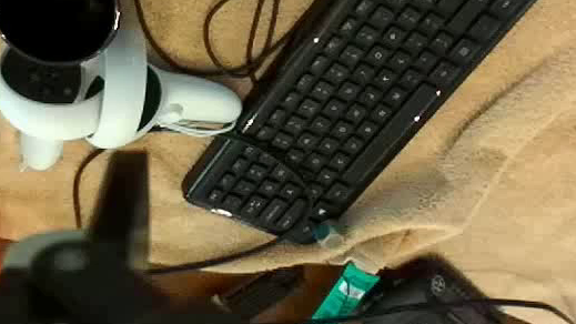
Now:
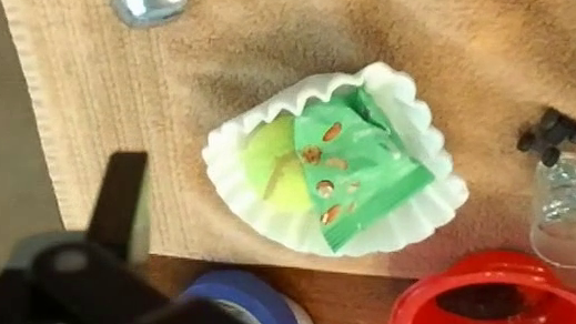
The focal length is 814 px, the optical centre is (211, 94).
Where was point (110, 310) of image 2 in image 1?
on the gripper
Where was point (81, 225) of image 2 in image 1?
out of view
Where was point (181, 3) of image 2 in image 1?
out of view
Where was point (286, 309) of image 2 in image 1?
out of view
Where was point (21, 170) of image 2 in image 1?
out of view
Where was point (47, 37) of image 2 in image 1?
out of view
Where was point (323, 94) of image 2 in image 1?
out of view
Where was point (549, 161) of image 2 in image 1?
out of view
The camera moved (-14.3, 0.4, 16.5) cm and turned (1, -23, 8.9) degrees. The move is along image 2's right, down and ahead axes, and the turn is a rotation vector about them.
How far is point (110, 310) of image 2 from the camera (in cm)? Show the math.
Same point in image 1: it moves with the camera, so can't triangulate
Depth by eye ≈ 10.3 cm
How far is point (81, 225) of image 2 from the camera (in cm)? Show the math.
Same point in image 1: out of view, so can't triangulate
Depth by eye ≈ 66.7 cm
